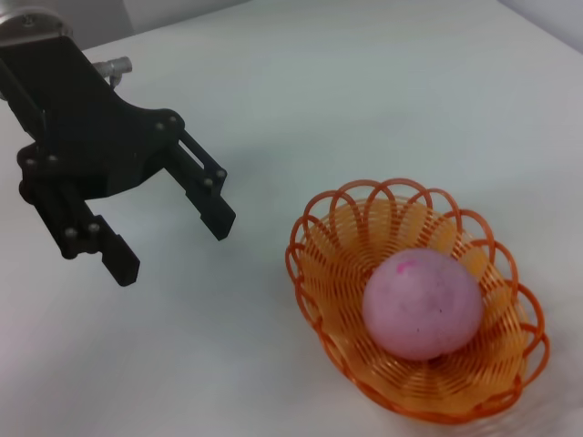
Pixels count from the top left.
the basket located at 328,256 to the peach located at 422,303 dist (cm) = 9.5
true distance the surface at 342,221 to the surface at 248,358 (cm) = 11.3
Euclidean distance the surface at 166,38 to the surface at 101,140 (cm) = 45.0
the peach located at 422,303 vs the surface at 400,161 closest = peach located at 422,303
closer: the basket located at 328,256 or the surface at 248,81 = basket located at 328,256
the surface at 101,140/the surface at 248,358 closer to camera = surface at 101,140
the surface at 200,418 depth value (cm) = 32.6
d(the surface at 248,81, the surface at 400,161) (cm) = 21.1
